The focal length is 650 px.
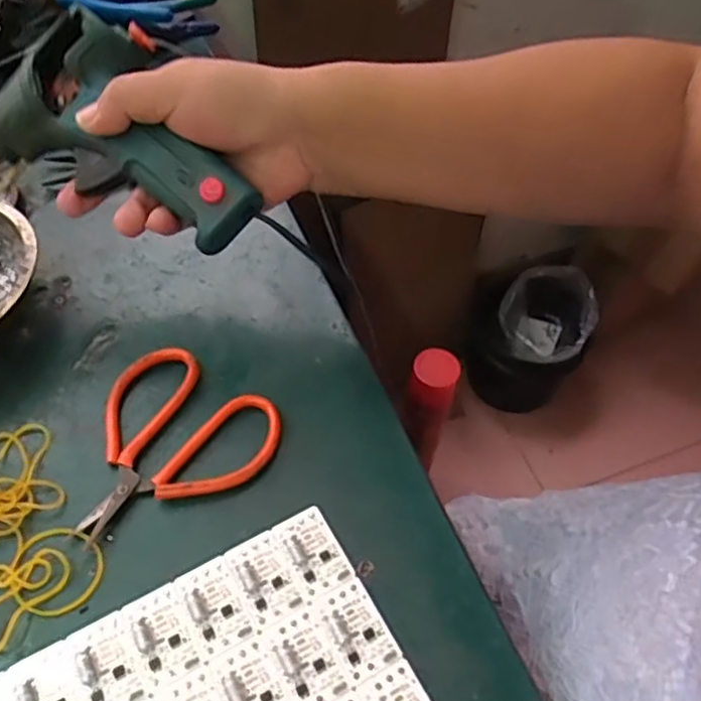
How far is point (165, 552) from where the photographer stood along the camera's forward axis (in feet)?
1.027

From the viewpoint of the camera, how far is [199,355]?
14.89 inches

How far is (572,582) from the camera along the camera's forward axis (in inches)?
13.55

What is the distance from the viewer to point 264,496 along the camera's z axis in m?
0.330

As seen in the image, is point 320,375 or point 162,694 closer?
point 162,694

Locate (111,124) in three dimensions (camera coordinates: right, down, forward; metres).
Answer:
(-0.115, -0.108, 0.305)

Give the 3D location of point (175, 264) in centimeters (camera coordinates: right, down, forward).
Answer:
(-11.4, -5.6, 41.7)

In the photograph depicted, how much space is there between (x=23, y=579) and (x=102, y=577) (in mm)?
35

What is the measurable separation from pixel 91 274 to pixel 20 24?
0.266m

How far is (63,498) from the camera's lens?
32.2 centimetres

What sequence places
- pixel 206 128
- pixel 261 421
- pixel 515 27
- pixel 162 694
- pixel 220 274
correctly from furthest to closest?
pixel 515 27
pixel 220 274
pixel 261 421
pixel 206 128
pixel 162 694

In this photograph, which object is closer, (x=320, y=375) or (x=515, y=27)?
(x=320, y=375)

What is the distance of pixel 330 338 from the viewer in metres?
0.388

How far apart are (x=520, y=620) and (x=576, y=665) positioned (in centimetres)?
6.6

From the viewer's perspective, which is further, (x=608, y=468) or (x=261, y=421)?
(x=608, y=468)

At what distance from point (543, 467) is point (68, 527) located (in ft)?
3.112

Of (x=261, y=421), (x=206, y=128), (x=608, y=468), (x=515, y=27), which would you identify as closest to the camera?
(x=206, y=128)

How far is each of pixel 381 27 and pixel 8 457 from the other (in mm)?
594

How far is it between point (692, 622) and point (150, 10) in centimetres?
53.1

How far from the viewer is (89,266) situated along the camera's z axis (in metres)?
0.415

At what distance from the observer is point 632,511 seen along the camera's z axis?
0.369m

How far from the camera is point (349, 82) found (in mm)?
308

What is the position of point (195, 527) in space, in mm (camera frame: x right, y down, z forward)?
(-77, 87, 320)
